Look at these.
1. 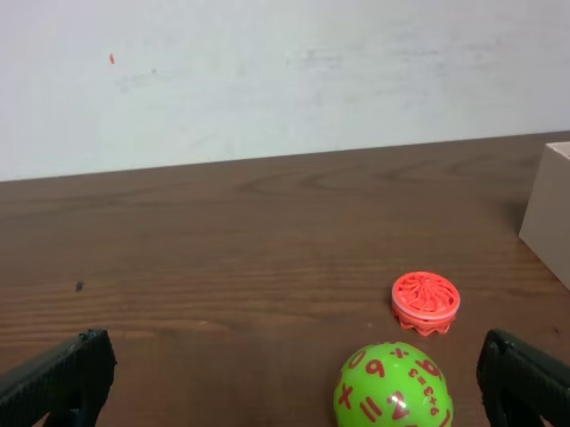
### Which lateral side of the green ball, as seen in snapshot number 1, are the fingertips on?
Left.

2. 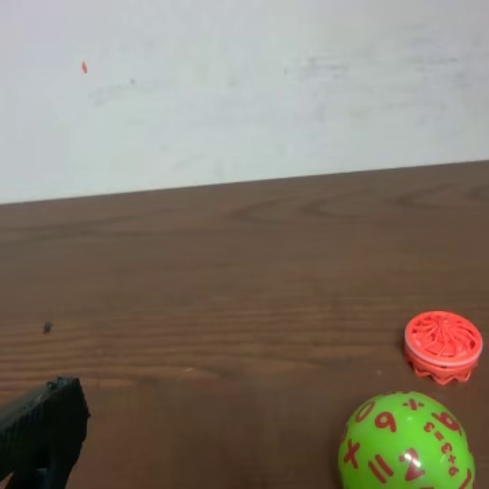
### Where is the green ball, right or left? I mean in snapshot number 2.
Right.

